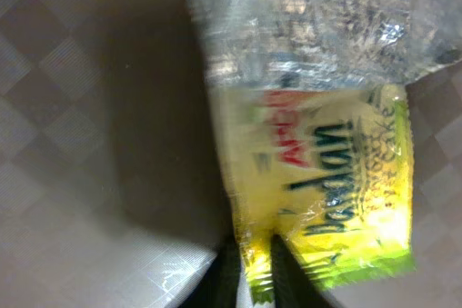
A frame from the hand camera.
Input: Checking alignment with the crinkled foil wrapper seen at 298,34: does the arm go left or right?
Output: That's right.
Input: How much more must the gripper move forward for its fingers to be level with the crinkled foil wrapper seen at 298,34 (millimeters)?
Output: The crinkled foil wrapper seen at 298,34 is 10 millimeters ahead.
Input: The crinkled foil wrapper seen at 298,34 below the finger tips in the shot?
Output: No.
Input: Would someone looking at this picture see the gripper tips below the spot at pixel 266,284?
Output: No.
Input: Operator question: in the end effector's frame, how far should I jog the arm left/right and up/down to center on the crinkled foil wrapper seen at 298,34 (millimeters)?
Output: Aligning the claw with the crinkled foil wrapper seen at 298,34 in the tool frame takes 13 millimeters right and 64 millimeters up.
